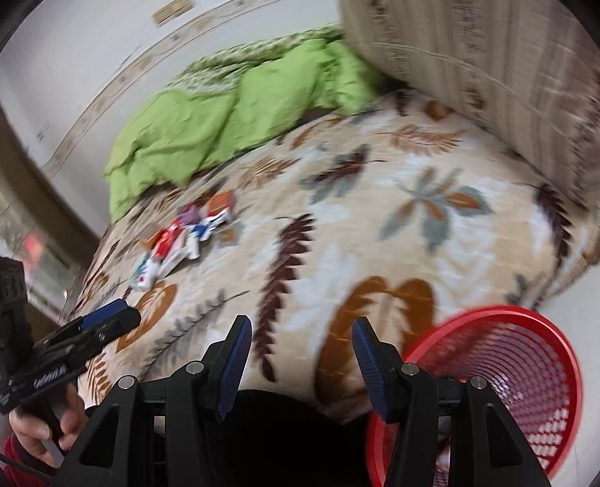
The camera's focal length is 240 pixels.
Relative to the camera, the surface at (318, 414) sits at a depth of 18.6 cm.
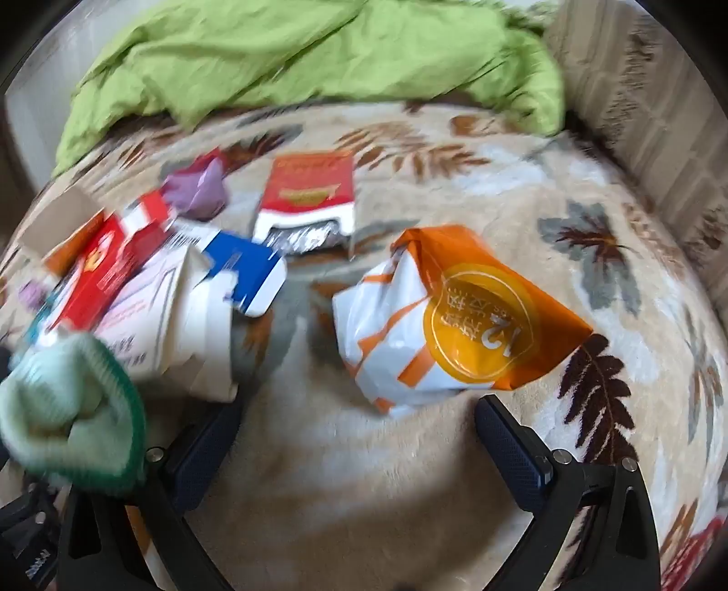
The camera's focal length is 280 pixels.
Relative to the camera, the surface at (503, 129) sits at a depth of 30.6 cm.
